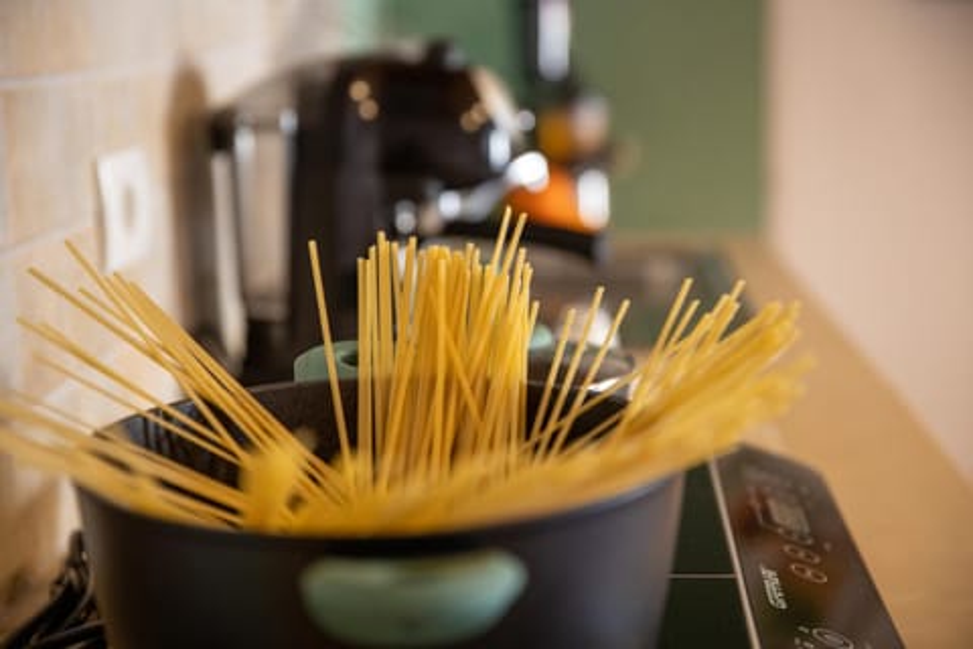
Give an estimate of the overall length of the electrical outlet seen at 124,207. Give it in meters.
0.08 m or so.
Please tell me the depth of the electrical outlet seen at 124,207 as seen from the camera. Give it in meters.
1.27 m.
